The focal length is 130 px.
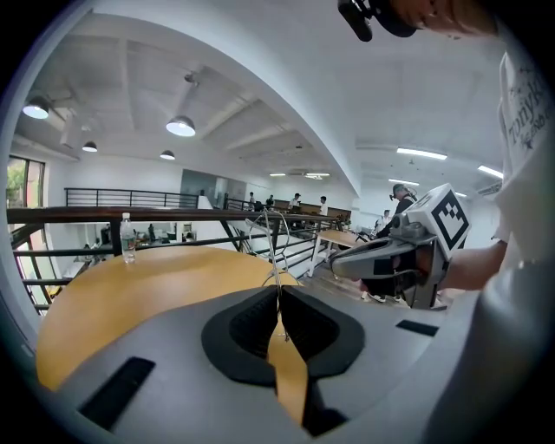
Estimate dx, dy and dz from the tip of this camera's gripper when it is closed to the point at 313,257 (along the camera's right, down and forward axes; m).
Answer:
(0.557, 0.563, 1.921)

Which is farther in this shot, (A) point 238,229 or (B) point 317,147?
(A) point 238,229

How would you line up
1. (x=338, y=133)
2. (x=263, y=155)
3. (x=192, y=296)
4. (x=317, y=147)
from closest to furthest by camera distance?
(x=192, y=296) → (x=317, y=147) → (x=338, y=133) → (x=263, y=155)

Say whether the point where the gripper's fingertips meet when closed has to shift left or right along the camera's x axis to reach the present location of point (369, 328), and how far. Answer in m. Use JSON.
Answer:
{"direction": "right", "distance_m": 0.033}

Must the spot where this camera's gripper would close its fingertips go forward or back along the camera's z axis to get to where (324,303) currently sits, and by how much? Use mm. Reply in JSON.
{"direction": "back", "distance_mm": 41}

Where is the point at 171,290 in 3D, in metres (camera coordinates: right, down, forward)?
(-0.384, 0.252, 0.358)

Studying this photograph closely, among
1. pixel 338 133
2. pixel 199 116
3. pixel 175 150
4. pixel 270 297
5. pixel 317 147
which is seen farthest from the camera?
pixel 175 150

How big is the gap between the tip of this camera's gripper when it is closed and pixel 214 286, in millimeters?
475

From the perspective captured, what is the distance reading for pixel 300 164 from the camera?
235.74 inches

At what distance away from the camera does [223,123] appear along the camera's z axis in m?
3.568

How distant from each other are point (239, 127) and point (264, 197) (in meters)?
3.483

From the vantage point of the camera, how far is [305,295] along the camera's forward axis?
0.273ft

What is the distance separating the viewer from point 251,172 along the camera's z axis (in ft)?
22.685

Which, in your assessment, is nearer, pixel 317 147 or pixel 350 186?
pixel 317 147

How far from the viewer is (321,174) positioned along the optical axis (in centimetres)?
574.6

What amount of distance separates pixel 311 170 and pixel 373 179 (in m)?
2.995

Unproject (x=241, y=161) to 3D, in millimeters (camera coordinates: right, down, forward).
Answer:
(-1989, -3141, 6586)

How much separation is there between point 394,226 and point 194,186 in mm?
6631

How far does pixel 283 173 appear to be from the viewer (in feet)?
20.846

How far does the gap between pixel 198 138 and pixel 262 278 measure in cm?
640.9

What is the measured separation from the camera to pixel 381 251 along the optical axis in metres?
0.132

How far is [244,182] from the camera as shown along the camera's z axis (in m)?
7.001

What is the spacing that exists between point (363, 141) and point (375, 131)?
654 mm

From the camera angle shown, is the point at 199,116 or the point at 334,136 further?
the point at 199,116

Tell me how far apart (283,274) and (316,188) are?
604.2 cm

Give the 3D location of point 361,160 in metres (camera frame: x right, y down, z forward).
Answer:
(3.234, -2.314, 4.380)

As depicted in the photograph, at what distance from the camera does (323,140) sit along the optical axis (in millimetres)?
1802
